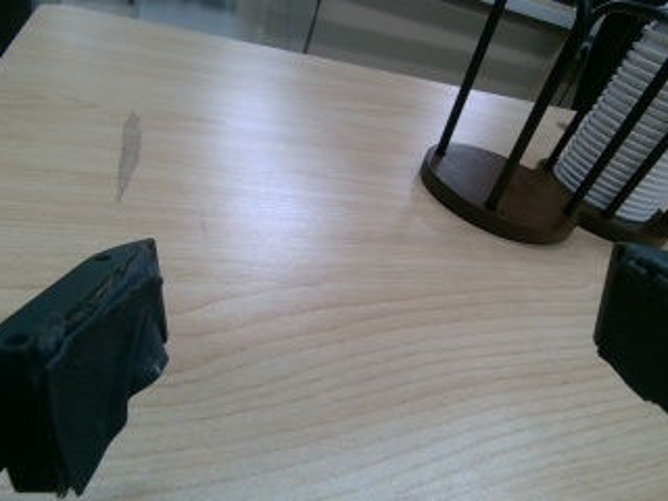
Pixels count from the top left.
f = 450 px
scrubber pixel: Scrubber not found.
holder in frame: Yes.
